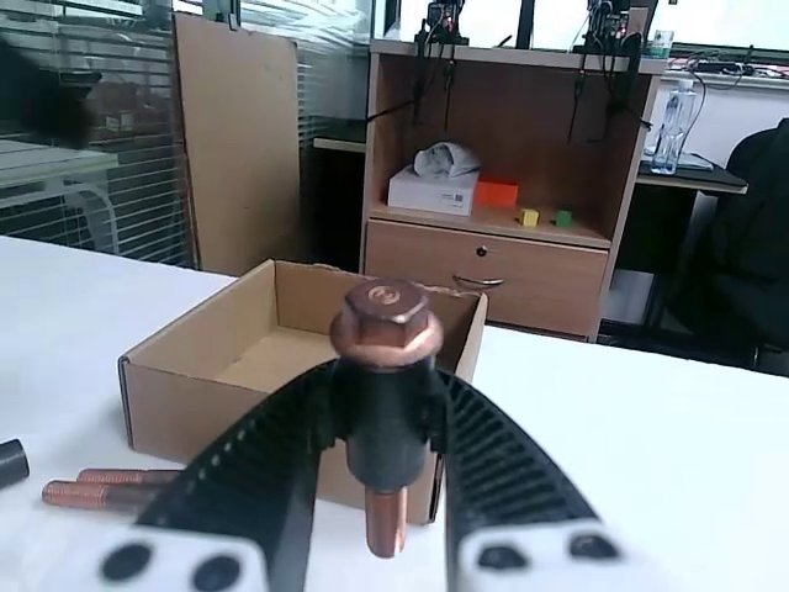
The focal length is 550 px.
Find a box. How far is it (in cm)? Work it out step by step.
Position in the image: (445, 196)
Edge pixels: (390, 186), (472, 193)
Span in the image = sqrt((472 - 390)^2 + (193 - 186)^2) = 82 px
Real span: about 19.1 cm
Depth = focal length * real span / span in the image = 550 * 19.1 / 82 = 128.1 cm
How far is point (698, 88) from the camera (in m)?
1.850
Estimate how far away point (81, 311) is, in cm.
41.9
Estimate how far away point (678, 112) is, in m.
1.483
